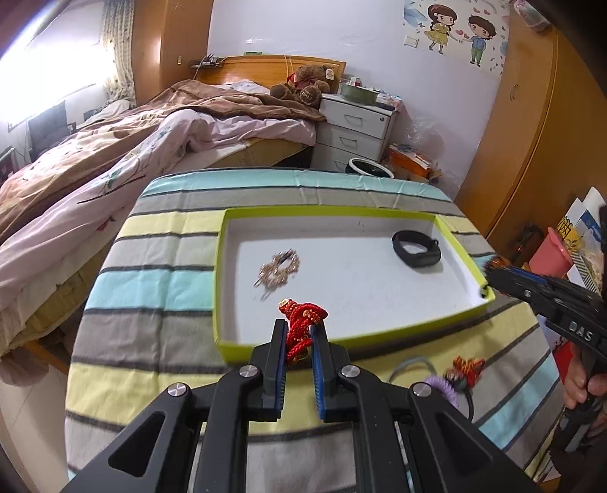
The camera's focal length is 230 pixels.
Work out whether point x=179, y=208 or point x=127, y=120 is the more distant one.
Point x=127, y=120.

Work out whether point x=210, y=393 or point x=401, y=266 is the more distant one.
Point x=401, y=266.

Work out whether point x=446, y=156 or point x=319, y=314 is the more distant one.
Point x=446, y=156.

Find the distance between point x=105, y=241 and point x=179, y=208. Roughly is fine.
375 mm.

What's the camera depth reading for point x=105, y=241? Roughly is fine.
436 mm.

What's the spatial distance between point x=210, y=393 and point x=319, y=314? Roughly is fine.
70 mm.

